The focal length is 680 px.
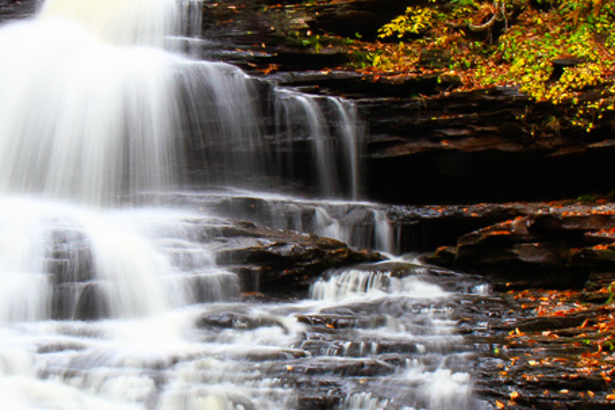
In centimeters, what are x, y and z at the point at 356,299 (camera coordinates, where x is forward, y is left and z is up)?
(738, -49, -103)

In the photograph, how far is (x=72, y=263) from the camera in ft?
22.9

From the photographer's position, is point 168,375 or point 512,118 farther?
point 512,118

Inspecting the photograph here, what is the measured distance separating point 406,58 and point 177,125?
150 inches

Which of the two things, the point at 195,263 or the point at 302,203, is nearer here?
the point at 195,263

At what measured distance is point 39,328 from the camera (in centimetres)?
627

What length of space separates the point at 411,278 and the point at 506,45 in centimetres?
528

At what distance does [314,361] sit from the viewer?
18.8 feet

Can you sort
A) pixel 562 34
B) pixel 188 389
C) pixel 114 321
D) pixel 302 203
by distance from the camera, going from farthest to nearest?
pixel 562 34 → pixel 302 203 → pixel 114 321 → pixel 188 389

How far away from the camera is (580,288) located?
7.58 meters

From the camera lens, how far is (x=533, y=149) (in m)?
9.90

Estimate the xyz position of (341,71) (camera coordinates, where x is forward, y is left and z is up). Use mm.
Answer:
(11045, -476, 2110)

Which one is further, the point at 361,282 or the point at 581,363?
the point at 361,282

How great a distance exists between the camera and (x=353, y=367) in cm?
569

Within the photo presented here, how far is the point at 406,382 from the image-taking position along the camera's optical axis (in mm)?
5509

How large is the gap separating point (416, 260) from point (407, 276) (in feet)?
3.23

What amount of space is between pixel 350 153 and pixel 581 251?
145 inches

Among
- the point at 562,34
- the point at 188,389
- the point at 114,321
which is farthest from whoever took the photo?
the point at 562,34

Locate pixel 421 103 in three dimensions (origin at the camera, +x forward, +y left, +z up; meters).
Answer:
(10.37, -1.61, 1.47)

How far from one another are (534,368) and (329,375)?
162 centimetres

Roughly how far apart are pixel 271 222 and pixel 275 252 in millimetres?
1524

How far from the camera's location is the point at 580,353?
5923 mm

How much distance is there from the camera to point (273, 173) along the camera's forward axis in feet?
33.8
